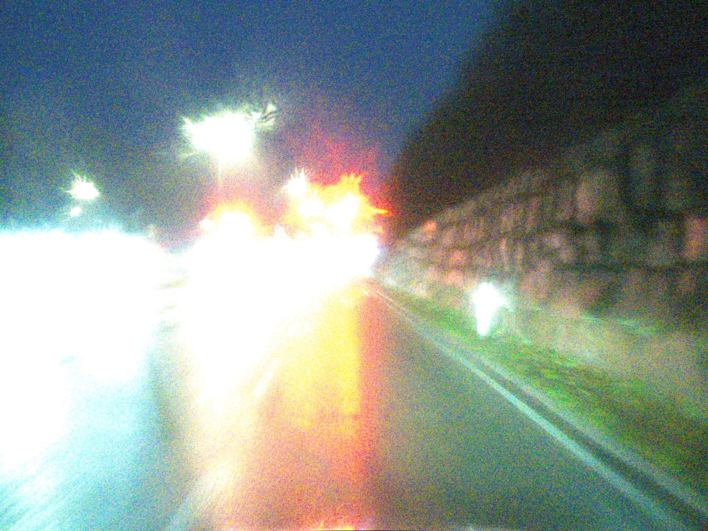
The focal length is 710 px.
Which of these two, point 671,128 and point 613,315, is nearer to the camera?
point 671,128

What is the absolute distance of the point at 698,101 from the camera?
7461mm

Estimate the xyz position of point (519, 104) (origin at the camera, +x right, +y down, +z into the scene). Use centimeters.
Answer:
(676, -629, 2912)

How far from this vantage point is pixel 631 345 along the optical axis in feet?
27.0

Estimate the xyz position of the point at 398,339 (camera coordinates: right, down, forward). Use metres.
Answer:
(0.92, 1.45, 14.65)

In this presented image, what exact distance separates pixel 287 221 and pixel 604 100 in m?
62.2

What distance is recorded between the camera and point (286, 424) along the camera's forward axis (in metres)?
7.09

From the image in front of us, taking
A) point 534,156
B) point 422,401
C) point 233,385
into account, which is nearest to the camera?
point 422,401

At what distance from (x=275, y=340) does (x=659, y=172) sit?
25.9 ft

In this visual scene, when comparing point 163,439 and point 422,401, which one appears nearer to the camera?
point 163,439

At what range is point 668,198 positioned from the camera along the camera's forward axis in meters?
7.92

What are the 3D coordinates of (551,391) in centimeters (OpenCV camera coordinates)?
(225, 137, 813)

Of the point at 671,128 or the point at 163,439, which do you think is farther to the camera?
the point at 671,128

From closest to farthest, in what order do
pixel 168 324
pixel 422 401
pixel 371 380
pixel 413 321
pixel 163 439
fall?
pixel 163 439, pixel 422 401, pixel 371 380, pixel 413 321, pixel 168 324

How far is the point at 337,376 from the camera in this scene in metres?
9.70

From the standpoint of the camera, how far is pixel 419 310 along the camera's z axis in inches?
855

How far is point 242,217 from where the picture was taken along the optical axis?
77.8 metres

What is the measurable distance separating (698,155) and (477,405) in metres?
3.46

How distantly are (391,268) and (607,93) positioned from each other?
51.1 metres

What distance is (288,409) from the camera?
7671mm

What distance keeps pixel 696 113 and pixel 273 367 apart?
6.36 meters

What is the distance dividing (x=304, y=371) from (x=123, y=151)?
2089 centimetres

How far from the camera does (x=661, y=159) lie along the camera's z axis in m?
8.12
